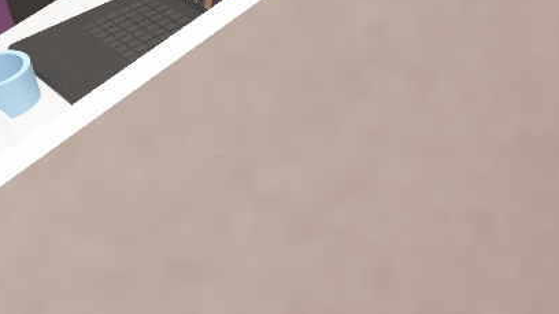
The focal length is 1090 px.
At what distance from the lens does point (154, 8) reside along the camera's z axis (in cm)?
150.3

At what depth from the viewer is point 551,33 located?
0.916 m

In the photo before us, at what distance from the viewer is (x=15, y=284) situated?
0.513 meters

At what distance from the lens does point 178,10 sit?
1490 mm

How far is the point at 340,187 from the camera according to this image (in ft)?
2.364
